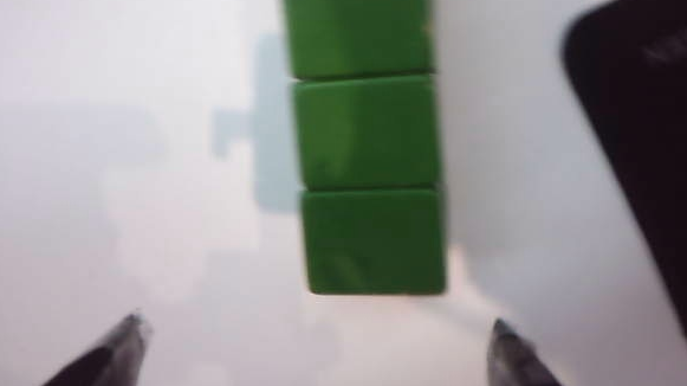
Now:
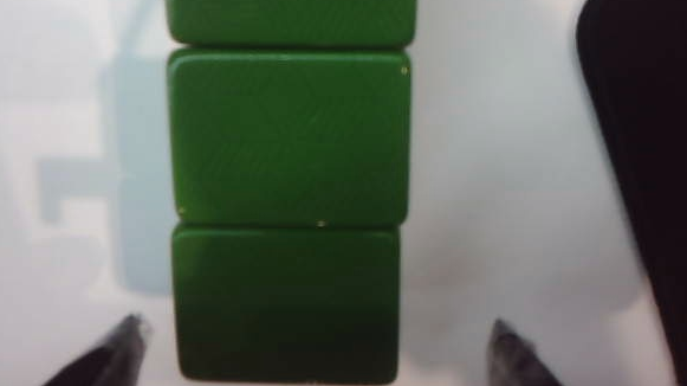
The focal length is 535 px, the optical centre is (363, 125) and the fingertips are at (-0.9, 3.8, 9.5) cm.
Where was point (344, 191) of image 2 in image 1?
[399, 162]
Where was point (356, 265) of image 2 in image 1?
[411, 211]
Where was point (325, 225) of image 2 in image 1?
[389, 185]
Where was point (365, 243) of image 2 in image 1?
[415, 196]
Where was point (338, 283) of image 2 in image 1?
[401, 224]
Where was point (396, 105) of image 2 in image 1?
[425, 107]
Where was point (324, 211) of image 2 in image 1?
[387, 176]
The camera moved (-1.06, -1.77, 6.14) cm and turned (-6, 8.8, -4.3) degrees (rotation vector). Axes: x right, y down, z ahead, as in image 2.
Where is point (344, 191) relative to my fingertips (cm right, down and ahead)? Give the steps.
In image 1: (399, 162)
Lens distortion: small
Corrected for the turn = (399, 162) rotated by (6, -8.8, 4.3) degrees = (316, 105)
Parallax in y = 105 - 191 = -86 px
Pixels from centre = 105 - 125 = -20 px
Depth = (focal length * move down - pixels from centre * move ahead) / parallax = (535 * (-1.77) - (-20) * 6.14) / (-86) = (-946.95 - (-122.8)) / (-86) = -824.15 / (-86) = 9.6 cm
Right of the camera = (x - centre x) * depth / focal length = (344 - 363) * 9.6 / 535 = -0.3 cm
Down from the camera = (y - centre y) * depth / focal length = (191 - 125) * 9.6 / 535 = 1.2 cm
From the fingertips = (right, down, depth) - fingertips = (-0.3, 1.2, 9.6) - (-0.9, 3.8, 9.5) = (0.6, -2.6, 0.1) cm
Between the fingers? no
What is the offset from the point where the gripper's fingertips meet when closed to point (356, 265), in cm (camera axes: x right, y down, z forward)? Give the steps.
In image 1: (411, 211)
Lens distortion: small
Corrected for the turn = (411, 211) rotated by (6, -8.8, 4.3) degrees = (324, 154)
Parallax in y = 154 - 265 = -111 px
Pixels from centre = 154 - 125 = 29 px
Depth = (focal length * move down - pixels from centre * move ahead) / parallax = (535 * (-1.77) - 29 * 6.14) / (-111) = (-946.95 - 178.06) / (-111) = -1125.01 / (-111) = 10.1 cm
Right of the camera = (x - centre x) * depth / focal length = (356 - 363) * 10.1 / 535 = -0.1 cm
Down from the camera = (y - centre y) * depth / focal length = (265 - 125) * 10.1 / 535 = 2.6 cm
From the fingertips = (right, down, depth) - fingertips = (-0.1, 2.6, 10.1) - (-0.9, 3.8, 9.5) = (0.8, -1.2, 0.6) cm
Between the fingers? maybe
